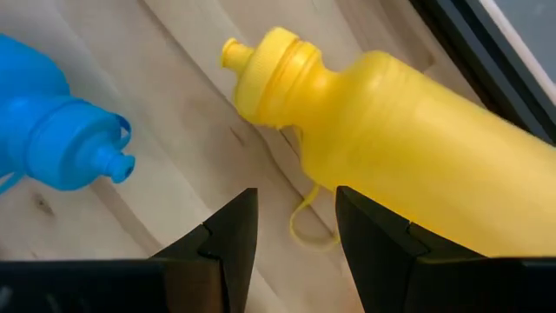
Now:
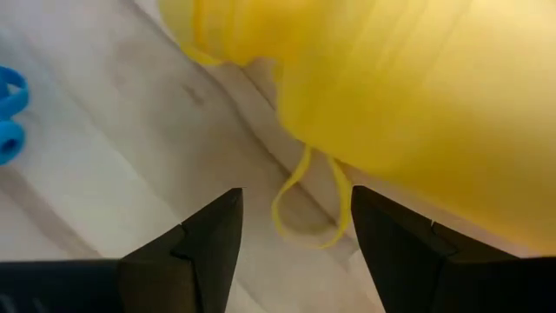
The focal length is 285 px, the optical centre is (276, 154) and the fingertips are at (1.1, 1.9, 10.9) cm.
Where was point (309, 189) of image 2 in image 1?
[316, 210]
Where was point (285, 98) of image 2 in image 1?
[307, 152]
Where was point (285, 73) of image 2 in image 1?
[308, 137]
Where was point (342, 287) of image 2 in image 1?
[336, 283]
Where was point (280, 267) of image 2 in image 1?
[292, 265]
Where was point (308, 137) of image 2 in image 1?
[320, 178]
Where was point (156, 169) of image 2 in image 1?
[209, 191]
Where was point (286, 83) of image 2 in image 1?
[308, 143]
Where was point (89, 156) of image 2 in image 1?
[163, 178]
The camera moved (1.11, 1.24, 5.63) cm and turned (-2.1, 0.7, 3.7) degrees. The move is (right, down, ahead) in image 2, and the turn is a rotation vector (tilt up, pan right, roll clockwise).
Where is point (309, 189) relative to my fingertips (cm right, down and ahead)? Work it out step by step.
Match in image 1: (316, 210)
Lens distortion: small
Corrected for the turn = (316, 210) rotated by (2.1, -0.7, -3.7) degrees = (315, 197)
Shift in y = 197 - 189 = 8 px, too small to triangulate
Estimated depth ~ 13.6 cm
Right of the camera = (x - centre x) * depth / focal length = (309 - 276) * 13.6 / 285 = 1.6 cm
Down from the camera = (y - centre y) * depth / focal length = (189 - 154) * 13.6 / 285 = 1.7 cm
Offset = (right, down, depth) - fingertips = (1.6, 1.7, 13.6) - (1.1, 1.9, 10.9) = (0.5, -0.2, 2.7) cm
If I closed now, would that point be between the fingertips? no
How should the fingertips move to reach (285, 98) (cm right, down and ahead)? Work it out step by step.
Match in image 1: (307, 152)
Lens distortion: small
Corrected for the turn = (307, 152) rotated by (2.1, -0.7, -3.7) degrees = (303, 140)
Shift in y = 140 - 98 = 42 px
Pixels from centre = 140 - 154 = -14 px
Depth = (focal length * move down - pixels from centre * move ahead) / shift = (285 * 1.24 - (-14) * 5.63) / 42 = (353.4 - (-78.82)) / 42 = 432.22 / 42 = 10.3 cm
Right of the camera = (x - centre x) * depth / focal length = (285 - 276) * 10.3 / 285 = 0.3 cm
Down from the camera = (y - centre y) * depth / focal length = (98 - 154) * 10.3 / 285 = -2.0 cm
Offset = (right, down, depth) - fingertips = (0.3, -2.0, 10.3) - (1.1, 1.9, 10.9) = (-0.8, -3.9, -0.6) cm
If I closed now, would that point be between the fingertips? no
